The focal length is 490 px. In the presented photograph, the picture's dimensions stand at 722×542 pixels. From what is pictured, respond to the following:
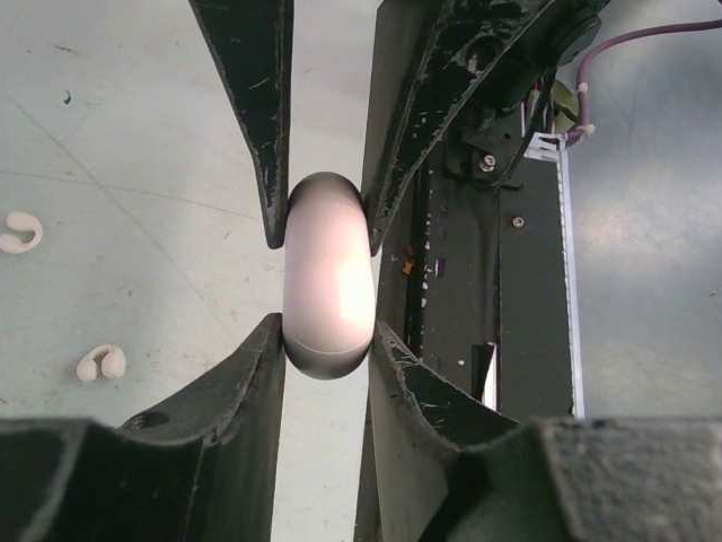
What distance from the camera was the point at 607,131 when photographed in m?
0.473

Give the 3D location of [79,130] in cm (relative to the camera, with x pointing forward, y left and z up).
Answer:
(34.1, 20.6, 10.3)

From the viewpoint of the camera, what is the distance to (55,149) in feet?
1.088

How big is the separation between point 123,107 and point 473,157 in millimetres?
278

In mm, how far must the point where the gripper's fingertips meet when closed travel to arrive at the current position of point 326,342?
30

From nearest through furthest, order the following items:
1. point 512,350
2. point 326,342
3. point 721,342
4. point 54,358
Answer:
point 326,342
point 54,358
point 512,350
point 721,342

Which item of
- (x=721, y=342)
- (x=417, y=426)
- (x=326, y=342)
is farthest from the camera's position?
(x=721, y=342)

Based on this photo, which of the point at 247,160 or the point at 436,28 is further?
the point at 247,160

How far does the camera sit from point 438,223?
15.25 inches

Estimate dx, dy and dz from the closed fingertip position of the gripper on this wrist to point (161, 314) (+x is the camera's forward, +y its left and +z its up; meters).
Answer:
(0.162, 0.120, -0.010)

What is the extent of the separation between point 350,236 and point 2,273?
27.9 centimetres

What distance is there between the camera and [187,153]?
1.170 feet

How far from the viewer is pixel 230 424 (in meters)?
0.072

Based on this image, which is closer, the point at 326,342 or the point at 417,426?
the point at 417,426

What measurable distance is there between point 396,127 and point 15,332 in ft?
0.940

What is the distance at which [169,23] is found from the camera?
0.394m

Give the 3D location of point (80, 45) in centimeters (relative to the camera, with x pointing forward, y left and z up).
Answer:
(36.5, 22.0, 17.6)

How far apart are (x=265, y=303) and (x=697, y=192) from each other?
1.382 feet

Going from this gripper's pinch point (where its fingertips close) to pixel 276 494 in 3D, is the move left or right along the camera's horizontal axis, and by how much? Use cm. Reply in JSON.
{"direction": "left", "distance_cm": 4.1}

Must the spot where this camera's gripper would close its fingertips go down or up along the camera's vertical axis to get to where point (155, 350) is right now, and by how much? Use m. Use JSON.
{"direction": "down", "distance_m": 0.033}

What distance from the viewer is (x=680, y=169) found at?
1.574 feet

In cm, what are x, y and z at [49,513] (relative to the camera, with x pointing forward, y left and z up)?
(2.9, 2.0, -1.5)

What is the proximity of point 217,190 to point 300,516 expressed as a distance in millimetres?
228

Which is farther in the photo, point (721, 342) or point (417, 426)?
point (721, 342)

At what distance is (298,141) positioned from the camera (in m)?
0.385

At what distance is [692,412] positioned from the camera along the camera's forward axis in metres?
0.385

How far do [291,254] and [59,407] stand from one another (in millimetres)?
235
